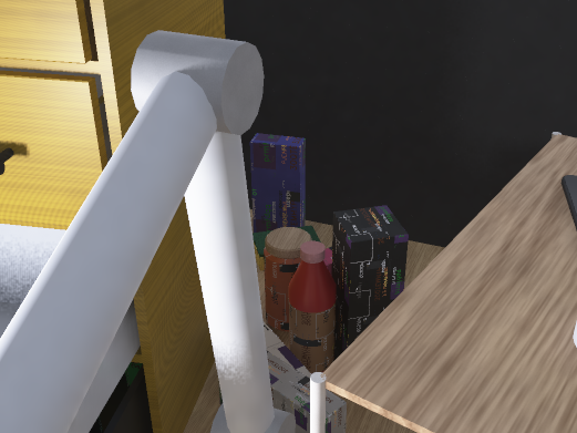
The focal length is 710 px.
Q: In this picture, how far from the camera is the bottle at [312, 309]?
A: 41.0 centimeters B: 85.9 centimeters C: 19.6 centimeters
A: B
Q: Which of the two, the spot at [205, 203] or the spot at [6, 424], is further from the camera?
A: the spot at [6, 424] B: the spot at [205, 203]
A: B
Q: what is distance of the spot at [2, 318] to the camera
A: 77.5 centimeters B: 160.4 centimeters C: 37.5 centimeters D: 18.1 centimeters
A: A
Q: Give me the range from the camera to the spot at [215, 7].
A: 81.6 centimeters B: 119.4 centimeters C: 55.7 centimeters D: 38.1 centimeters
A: A
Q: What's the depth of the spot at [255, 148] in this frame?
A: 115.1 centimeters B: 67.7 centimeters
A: A
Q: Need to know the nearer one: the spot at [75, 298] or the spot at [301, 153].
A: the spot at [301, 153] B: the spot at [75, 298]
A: B
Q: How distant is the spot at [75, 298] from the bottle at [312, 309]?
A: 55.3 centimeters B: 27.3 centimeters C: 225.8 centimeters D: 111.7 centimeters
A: A
